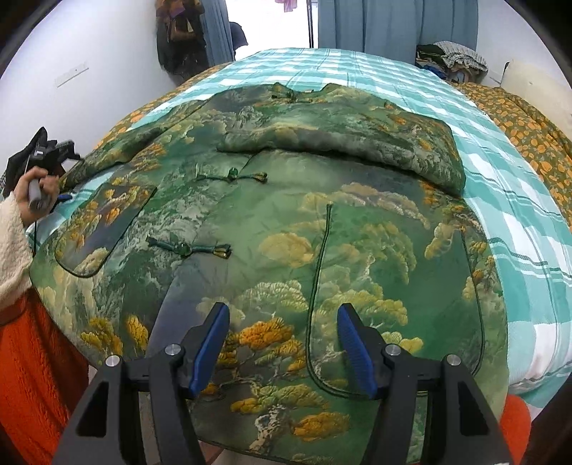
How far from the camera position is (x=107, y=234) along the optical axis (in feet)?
0.619

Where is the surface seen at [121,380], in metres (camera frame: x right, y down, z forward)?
(-0.057, 0.047, 0.051)

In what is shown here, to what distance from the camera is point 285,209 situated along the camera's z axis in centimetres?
18.0

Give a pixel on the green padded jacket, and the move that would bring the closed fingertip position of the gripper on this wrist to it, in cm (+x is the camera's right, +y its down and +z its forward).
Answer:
(286, 222), offset (0.2, -5.6, 4.3)

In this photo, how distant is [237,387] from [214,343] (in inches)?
2.01

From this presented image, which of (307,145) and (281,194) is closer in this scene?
(281,194)

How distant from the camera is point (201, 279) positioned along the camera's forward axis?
0.150 metres

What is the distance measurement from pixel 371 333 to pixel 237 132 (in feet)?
0.944

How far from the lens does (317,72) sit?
60.3 cm

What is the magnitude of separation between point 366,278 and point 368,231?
0.039 meters

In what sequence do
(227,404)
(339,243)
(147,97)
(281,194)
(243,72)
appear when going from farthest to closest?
(147,97) > (243,72) > (281,194) > (339,243) > (227,404)

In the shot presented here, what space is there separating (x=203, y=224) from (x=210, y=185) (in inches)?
2.14

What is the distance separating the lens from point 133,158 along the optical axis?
31.6 cm

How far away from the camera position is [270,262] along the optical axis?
15.5 centimetres

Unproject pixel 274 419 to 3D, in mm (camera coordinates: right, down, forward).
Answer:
(-5, 102, 100)

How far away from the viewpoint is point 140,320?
13.3 cm

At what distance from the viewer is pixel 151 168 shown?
26.5 cm

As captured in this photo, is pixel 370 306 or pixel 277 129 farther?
pixel 277 129

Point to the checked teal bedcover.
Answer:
[518,214]
